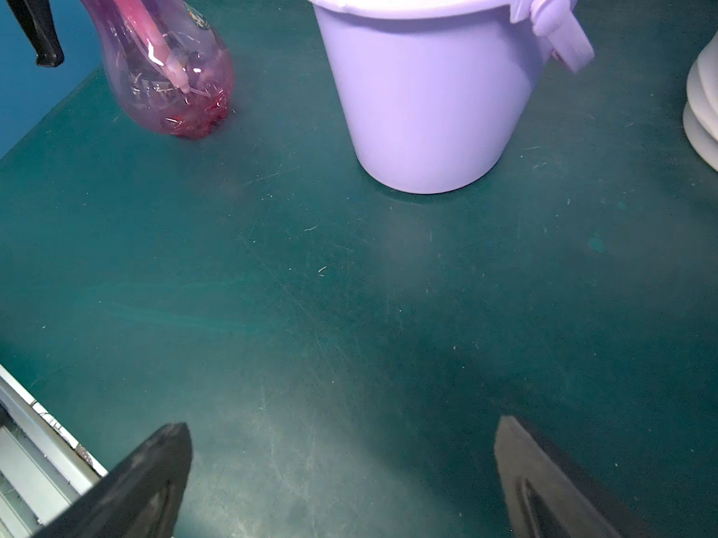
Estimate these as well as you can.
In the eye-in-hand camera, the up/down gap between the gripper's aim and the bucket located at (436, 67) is 4 inches up.
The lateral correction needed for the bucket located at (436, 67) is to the right.
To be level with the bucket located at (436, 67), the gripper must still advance 6 inches.
